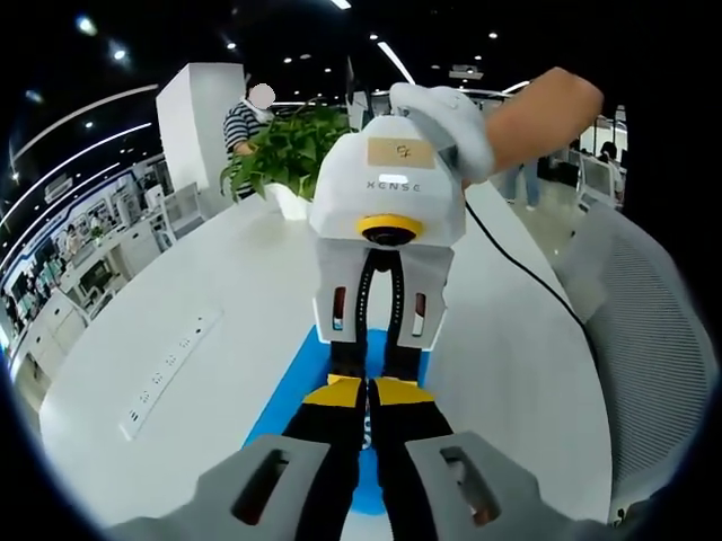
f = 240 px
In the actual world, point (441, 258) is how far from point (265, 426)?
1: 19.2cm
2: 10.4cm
1: 19.2cm

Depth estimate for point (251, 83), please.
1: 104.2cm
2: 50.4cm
1: 104.2cm

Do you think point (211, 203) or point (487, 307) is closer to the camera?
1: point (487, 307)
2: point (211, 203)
1: point (487, 307)

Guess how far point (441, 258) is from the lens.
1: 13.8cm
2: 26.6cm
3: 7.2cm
1: 13.8cm

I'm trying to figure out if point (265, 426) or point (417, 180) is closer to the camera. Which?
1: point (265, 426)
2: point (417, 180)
2: point (417, 180)

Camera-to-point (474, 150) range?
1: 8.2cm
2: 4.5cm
1: 8.2cm

